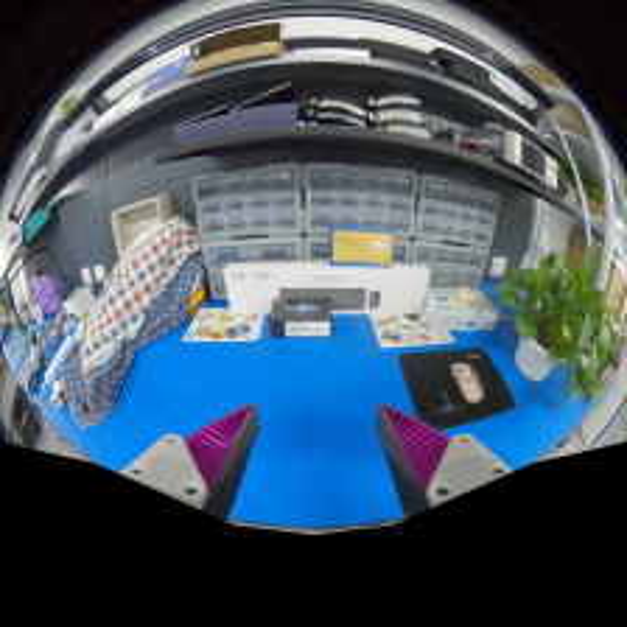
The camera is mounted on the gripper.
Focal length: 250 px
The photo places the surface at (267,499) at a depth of 10.8 inches.
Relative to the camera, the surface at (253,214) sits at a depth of 22.9 inches.
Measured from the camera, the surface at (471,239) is 23.3 inches away.
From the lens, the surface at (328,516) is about 9.9 inches away.
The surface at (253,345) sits 22.2 inches from the camera.
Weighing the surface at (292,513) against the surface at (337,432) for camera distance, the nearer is the surface at (292,513).
